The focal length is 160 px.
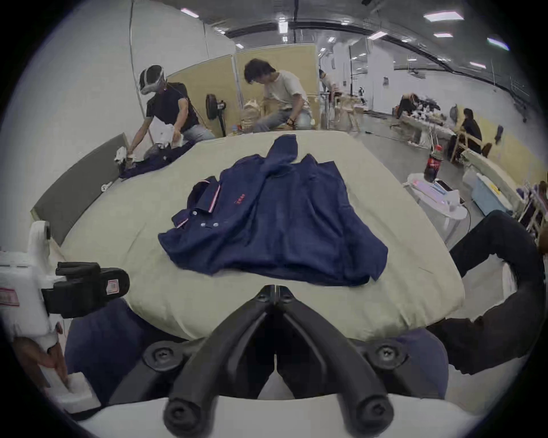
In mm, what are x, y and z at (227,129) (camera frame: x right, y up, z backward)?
(-625, 1203, -1913)

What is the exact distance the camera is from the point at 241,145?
857 millimetres

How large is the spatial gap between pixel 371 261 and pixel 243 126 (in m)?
1.98

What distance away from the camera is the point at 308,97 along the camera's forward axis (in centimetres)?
122.9

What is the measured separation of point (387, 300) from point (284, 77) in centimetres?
178.3

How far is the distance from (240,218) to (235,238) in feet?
0.15

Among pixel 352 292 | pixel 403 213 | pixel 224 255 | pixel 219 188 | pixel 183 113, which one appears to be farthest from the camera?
pixel 183 113

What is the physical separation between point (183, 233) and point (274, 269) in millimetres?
216

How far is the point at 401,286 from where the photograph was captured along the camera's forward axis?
21.4cm

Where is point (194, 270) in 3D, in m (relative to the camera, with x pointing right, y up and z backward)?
(-0.156, -0.101, -0.286)

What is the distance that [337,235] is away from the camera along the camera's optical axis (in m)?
0.30

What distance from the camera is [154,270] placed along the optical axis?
0.968 ft

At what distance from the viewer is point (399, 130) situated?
3040mm

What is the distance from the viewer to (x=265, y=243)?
0.30m

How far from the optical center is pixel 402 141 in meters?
2.35

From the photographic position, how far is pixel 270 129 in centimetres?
135.9

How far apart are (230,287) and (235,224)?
121 millimetres

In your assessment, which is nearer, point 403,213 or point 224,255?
point 224,255

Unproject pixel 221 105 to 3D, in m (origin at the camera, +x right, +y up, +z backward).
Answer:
(-0.644, 1.414, -1.626)

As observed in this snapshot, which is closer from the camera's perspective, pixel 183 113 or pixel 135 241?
pixel 135 241

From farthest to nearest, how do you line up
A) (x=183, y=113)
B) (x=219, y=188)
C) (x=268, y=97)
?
(x=268, y=97), (x=183, y=113), (x=219, y=188)

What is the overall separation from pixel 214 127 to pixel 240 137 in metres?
1.17

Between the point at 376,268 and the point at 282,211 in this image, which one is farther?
the point at 282,211
